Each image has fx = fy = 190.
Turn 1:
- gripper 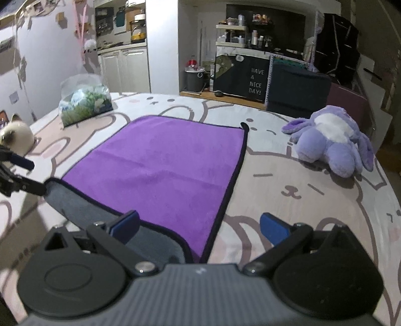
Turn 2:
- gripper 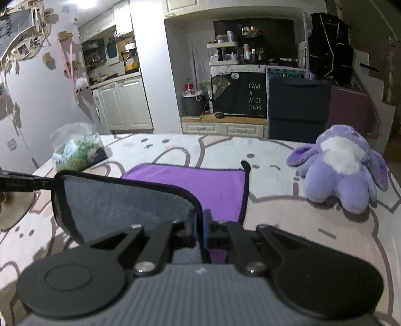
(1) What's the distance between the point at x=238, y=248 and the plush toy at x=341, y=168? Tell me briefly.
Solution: Somewhere around 0.300 m.
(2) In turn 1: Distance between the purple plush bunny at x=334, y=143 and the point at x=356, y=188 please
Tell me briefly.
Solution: It comes to 0.110 m.
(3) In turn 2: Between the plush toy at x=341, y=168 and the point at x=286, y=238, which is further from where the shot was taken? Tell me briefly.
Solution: The plush toy at x=341, y=168 is the more distant one.
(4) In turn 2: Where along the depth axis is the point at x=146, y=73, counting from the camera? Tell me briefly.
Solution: Approximately 2.003 m.
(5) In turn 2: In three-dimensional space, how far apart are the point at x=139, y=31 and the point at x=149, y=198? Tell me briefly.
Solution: Estimated: 2.349 m.
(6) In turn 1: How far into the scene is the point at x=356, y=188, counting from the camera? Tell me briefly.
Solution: Somewhere near 0.281 m.
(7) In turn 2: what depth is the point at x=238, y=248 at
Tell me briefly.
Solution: 0.069 m or so.
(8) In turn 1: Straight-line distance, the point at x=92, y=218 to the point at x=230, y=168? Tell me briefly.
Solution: About 0.232 m apart.
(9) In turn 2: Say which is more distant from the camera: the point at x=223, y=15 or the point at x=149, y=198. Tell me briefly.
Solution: The point at x=223, y=15 is further away.
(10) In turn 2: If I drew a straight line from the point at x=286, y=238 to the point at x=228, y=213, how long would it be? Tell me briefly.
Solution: Roughly 0.231 m.
